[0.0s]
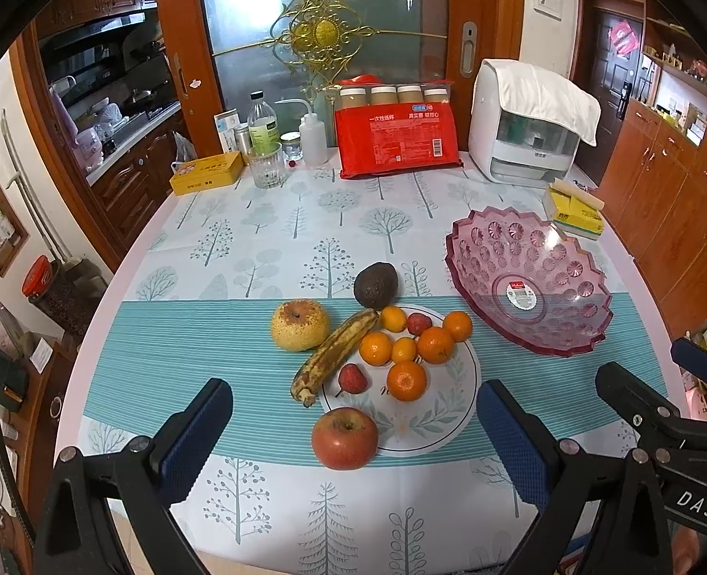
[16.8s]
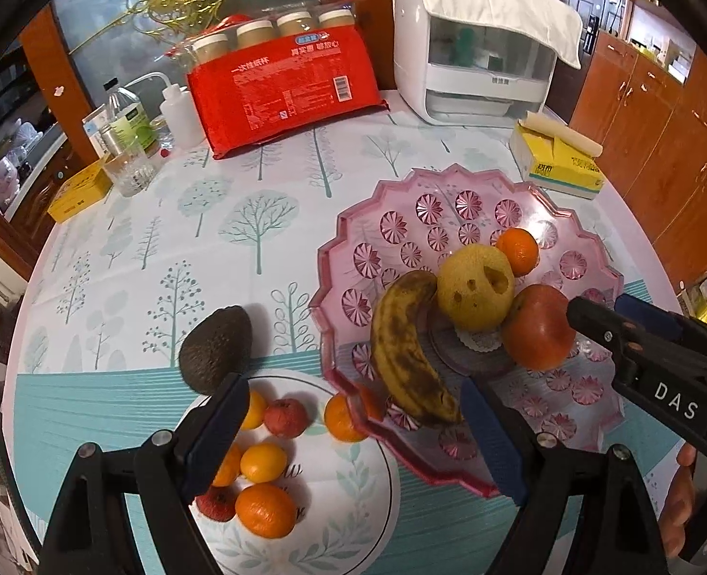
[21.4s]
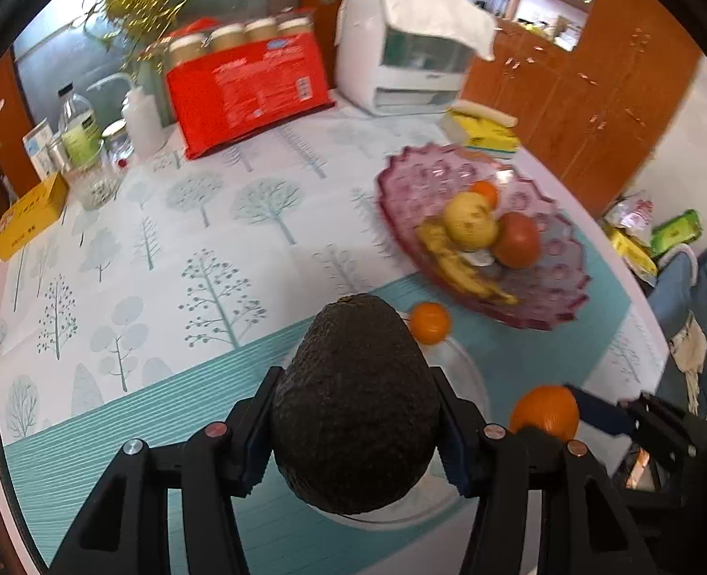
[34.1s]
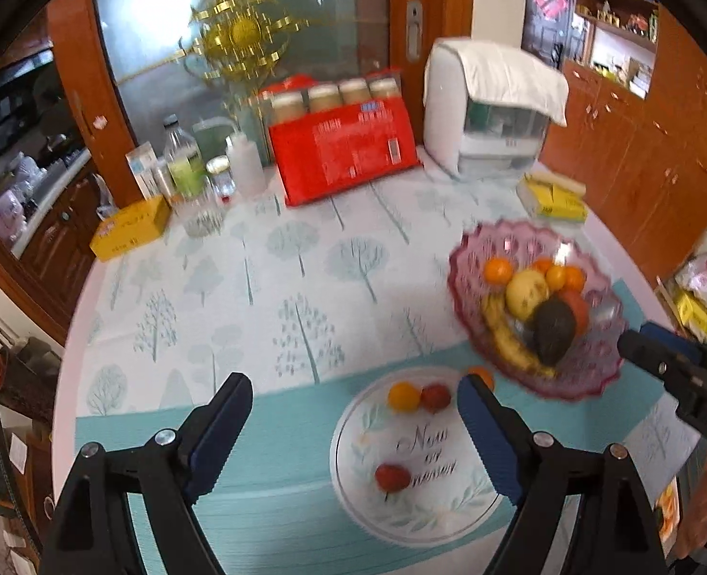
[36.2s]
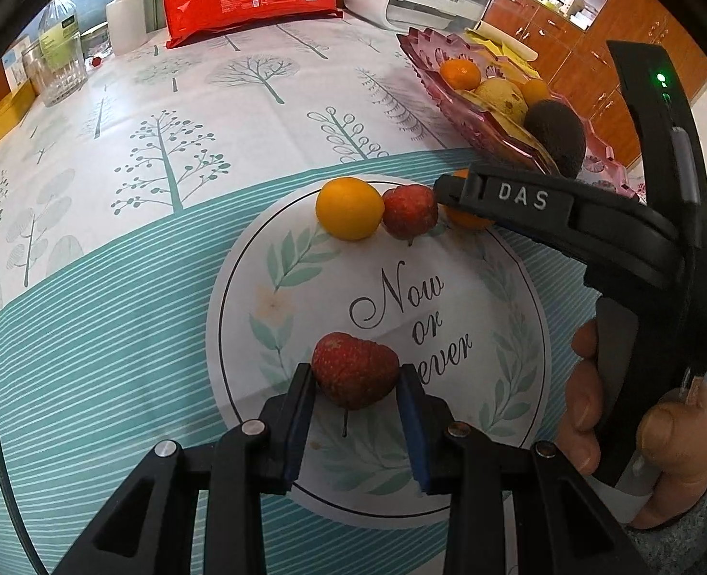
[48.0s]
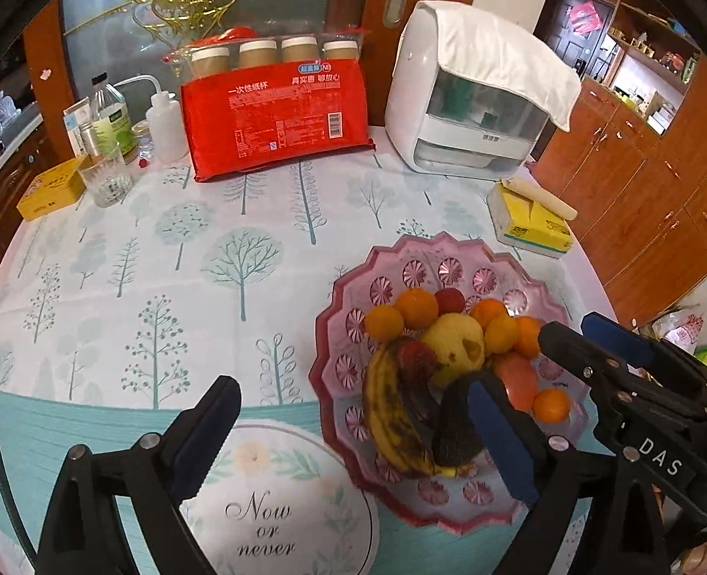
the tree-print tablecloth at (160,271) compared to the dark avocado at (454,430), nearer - The dark avocado.
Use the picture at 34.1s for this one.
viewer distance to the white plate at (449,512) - 22.7 cm.
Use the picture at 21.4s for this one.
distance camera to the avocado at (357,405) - 7.4 cm.
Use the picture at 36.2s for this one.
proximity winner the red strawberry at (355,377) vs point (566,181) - Point (566,181).
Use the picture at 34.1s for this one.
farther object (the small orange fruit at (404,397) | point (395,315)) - Point (395,315).
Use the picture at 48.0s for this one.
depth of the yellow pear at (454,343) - 23.7 cm.
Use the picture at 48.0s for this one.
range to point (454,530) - 14.6 cm.
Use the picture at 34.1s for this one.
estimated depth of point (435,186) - 55.6 cm.
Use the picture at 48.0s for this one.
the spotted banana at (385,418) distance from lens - 19.4 cm.
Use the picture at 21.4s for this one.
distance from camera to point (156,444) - 19.1 cm.
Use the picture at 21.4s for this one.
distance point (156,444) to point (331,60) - 72.0 cm.
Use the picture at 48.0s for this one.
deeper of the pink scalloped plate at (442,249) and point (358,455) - The pink scalloped plate at (442,249).
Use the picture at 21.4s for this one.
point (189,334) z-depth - 25.1 cm.
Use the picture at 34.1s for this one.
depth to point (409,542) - 21.0 cm.
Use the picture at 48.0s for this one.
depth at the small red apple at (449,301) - 27.6 cm.
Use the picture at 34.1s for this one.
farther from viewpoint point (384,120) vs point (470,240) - Point (384,120).
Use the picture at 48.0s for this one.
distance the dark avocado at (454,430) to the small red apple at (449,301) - 12.7 cm.
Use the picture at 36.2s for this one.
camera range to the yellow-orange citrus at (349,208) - 13.9 cm.
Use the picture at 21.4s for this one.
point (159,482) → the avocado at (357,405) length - 6.6 cm.
